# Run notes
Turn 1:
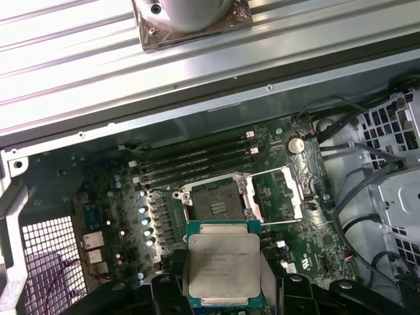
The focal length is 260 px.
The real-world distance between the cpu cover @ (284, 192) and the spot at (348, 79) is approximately 159 millimeters.
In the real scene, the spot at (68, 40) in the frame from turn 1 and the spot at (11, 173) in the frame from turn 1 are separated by 266 millimeters, point to point.
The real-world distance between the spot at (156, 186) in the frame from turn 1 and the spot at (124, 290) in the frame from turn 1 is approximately 230 millimeters.
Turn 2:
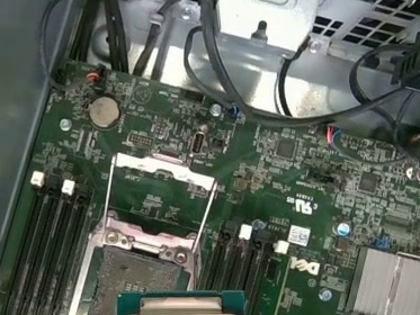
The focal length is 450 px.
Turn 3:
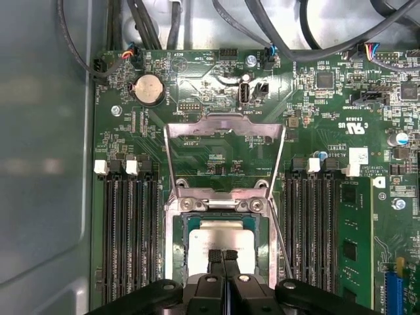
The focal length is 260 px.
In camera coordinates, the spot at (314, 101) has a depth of 180 millimeters.
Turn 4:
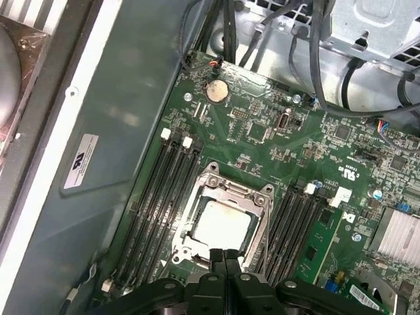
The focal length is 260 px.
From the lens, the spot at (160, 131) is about 245 millimeters away.
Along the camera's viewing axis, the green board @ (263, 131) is 243 millimeters out.
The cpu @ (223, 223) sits 236 millimeters from the camera.
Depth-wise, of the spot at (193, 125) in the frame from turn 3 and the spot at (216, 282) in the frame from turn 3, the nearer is the spot at (216, 282) in the frame from turn 3.
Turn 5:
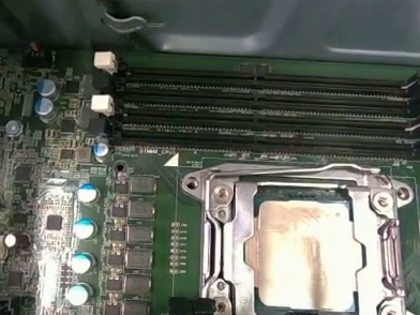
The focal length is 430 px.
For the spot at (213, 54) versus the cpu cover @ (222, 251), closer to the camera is the cpu cover @ (222, 251).
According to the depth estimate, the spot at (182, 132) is 192 millimeters from the camera.
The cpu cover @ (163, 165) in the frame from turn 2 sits 244 millimeters from the camera.
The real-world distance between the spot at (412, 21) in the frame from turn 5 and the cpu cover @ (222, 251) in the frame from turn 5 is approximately 122 millimeters.
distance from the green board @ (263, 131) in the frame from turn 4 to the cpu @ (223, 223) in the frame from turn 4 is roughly 92 millimeters
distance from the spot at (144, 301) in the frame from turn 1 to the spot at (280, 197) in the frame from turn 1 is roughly 252 millimeters
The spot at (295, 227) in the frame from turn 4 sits 239 millimeters from the camera.
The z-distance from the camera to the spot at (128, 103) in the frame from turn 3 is 184 millimeters.
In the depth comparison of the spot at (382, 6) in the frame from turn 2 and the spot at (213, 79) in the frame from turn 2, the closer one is the spot at (382, 6) in the frame from turn 2.
